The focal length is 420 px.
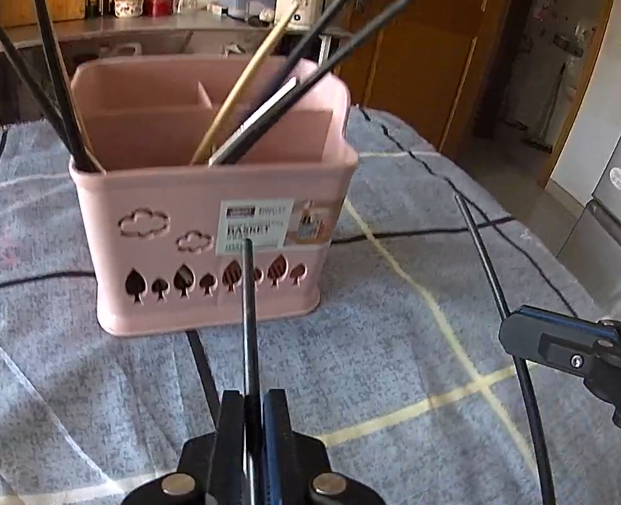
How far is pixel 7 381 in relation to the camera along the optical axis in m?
0.177

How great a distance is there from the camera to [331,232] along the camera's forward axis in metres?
0.243

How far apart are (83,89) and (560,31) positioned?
420.3 cm

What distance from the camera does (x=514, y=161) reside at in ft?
9.552

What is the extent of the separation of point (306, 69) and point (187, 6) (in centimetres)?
130.7

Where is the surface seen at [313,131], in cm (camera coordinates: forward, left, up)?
(24.2, -0.3, 7.3)

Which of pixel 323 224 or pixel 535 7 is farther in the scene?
pixel 535 7

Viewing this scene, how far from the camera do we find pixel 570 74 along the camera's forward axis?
315.4cm

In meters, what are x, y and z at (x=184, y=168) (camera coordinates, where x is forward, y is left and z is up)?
(0.180, 0.056, 0.039)

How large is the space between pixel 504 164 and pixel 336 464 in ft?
10.055

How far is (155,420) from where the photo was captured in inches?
7.47

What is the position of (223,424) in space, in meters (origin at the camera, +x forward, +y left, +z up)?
(0.096, 0.021, -0.043)

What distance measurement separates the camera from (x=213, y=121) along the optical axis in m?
0.217

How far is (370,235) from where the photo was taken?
35.9cm

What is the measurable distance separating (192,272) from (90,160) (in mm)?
87

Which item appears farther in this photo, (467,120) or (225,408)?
(467,120)

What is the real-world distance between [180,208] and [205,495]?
0.483ft

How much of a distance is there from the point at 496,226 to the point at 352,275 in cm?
20.9

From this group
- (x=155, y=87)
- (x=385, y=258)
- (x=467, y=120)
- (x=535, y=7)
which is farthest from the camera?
(x=535, y=7)

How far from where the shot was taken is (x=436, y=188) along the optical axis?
0.457 meters

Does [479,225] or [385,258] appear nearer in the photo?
[385,258]

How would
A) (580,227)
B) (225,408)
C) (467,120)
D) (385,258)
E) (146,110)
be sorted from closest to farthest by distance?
(225,408) < (146,110) < (385,258) < (580,227) < (467,120)

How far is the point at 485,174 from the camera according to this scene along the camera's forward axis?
2.483 meters
